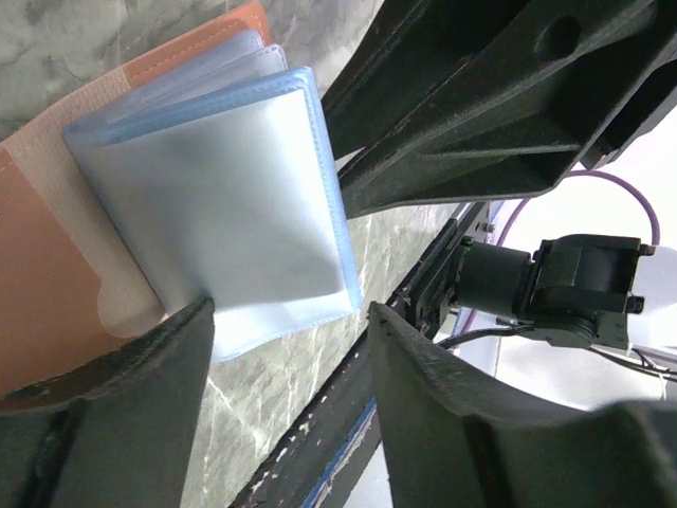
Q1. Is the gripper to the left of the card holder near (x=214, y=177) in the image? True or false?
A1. False.

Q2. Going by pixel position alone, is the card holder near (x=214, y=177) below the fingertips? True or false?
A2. False.

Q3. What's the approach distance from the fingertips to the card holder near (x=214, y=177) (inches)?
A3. 0.4 inches.

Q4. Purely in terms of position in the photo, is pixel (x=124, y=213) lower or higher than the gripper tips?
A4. Higher.

